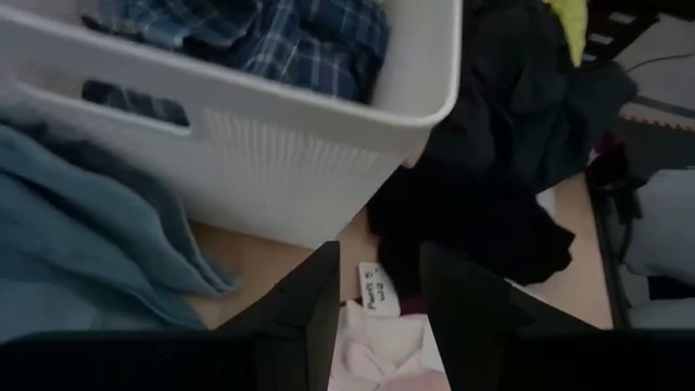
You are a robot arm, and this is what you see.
Suppose a straight sweep across the picture passes the tag located at (380, 303) and then the cloth itself located at (102, 262). Does it end on the left or right side? Return JSON.
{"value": "left"}
Once the photo is flipped left to right, which side of the frame holds the cloth itself located at (102, 262), left or right? Return JSON.
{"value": "right"}
